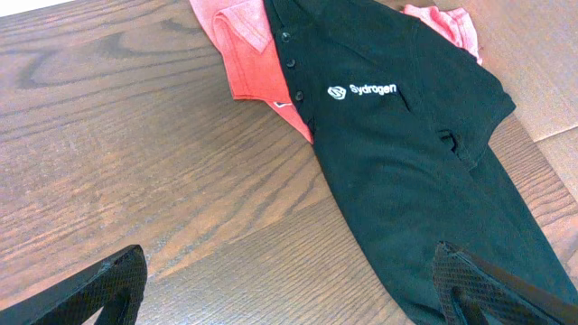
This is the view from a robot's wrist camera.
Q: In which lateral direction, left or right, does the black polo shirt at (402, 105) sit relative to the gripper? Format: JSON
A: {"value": "right"}
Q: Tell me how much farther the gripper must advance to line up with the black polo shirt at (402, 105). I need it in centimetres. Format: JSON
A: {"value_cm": 28.2}
